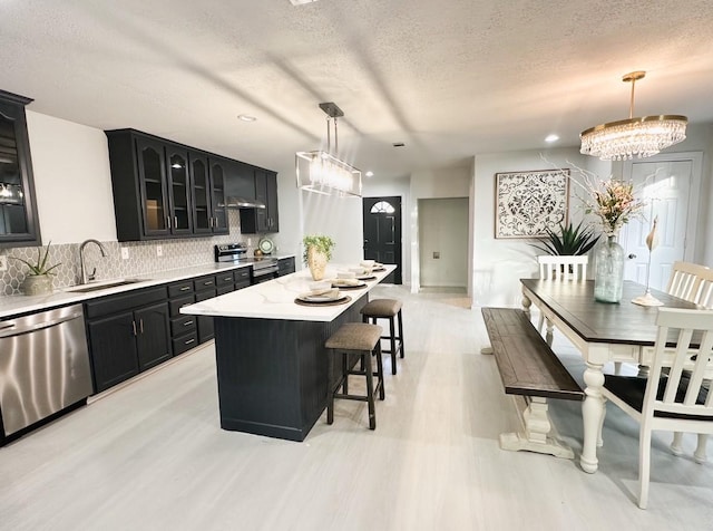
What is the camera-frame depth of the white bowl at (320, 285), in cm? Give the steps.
Edge pixels: (308, 287), (331, 284)
Real size across the view: about 17.5 cm
Size in pixels = sqrt((331 - 308)^2 + (287 - 284)^2) = 23 px
Focal length: about 350 px
Depth = focal length * real size / size in pixels = 350 * 17.5 / 23 = 266.3 cm
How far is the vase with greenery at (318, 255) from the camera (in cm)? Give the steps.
Edge pixels: (318, 235), (318, 280)
Real size across the view: about 39.7 cm
Size in pixels = 280 - 235 = 45 px
Depth = focal length * real size / size in pixels = 350 * 39.7 / 45 = 308.8 cm
